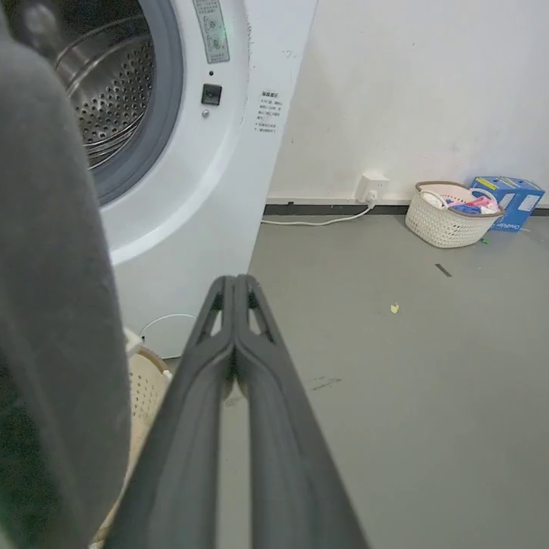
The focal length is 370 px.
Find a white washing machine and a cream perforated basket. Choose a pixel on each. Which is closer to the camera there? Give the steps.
White washing machine: pixel (178, 67), depth ≈ 39.6 cm
Cream perforated basket: pixel (446, 227), depth ≈ 123.7 cm
Comparison: 39.6 < 123.7
Closer to the camera: white washing machine
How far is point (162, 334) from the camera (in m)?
0.63
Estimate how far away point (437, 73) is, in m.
1.08
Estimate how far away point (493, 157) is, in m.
1.34
